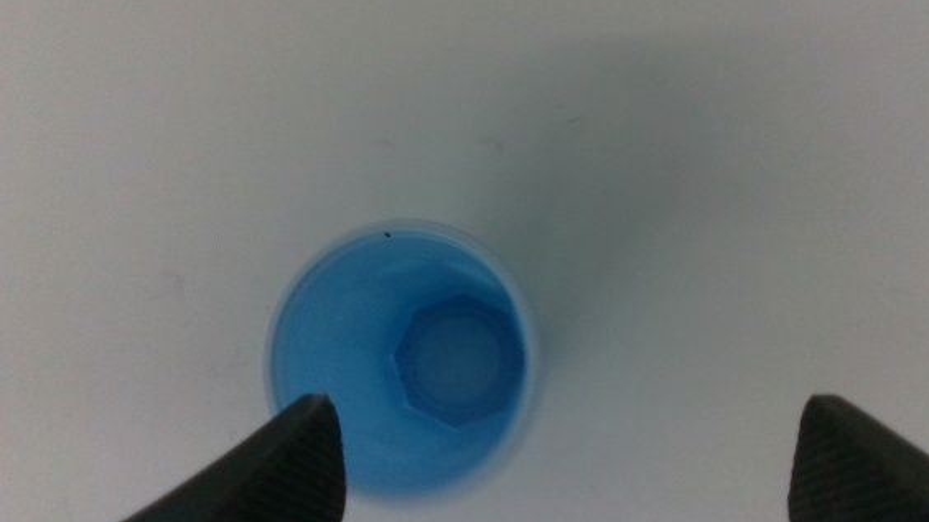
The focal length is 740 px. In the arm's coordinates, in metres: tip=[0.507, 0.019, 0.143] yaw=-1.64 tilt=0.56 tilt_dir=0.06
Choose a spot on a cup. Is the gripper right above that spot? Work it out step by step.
Cup: pixel (401, 361)
Where the gripper would land: (576, 434)
Gap right in the picture ≈ -0.062 m
Gap up in the picture ≈ 0.026 m
Picture right, in the arm's axes = (cos(yaw), sin(yaw)) = (cos(-1.64), sin(-1.64)) = (-0.069, -0.998)
Picture up, in the arm's axes = (-sin(yaw), cos(yaw)) = (0.998, -0.069)
Move = gap right × picture right + gap up × picture up = -0.062 × (-0.069, -0.998) + 0.026 × (0.998, -0.069) = (0.030, 0.060) m
Goal = tip + move = (0.507, 0.019) + (0.030, 0.060) = (0.537, 0.079) m
Distance to move = √(0.030² + 0.060²) = 0.067 m
Lined up (within 0.02 m)? 0.067 ≥ 0.02, so no
